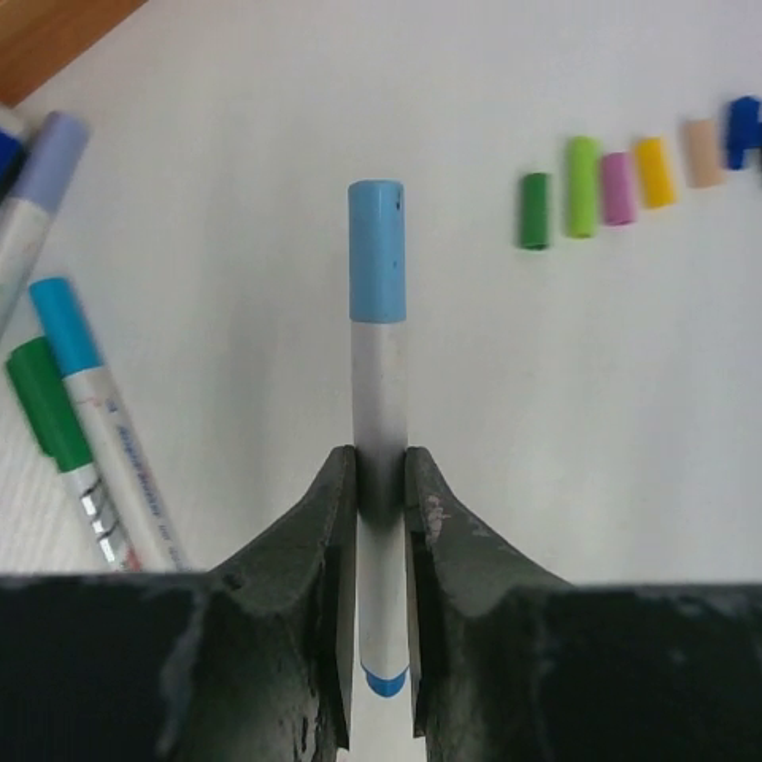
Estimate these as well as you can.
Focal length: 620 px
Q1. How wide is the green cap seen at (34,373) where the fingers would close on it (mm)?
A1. 13 mm

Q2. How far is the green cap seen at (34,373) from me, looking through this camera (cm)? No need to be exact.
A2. 19 cm

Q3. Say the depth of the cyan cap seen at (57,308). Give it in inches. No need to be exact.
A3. 7 in

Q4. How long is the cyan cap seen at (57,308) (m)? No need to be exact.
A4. 0.03 m

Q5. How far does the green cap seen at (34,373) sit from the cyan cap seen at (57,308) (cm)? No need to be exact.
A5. 2 cm

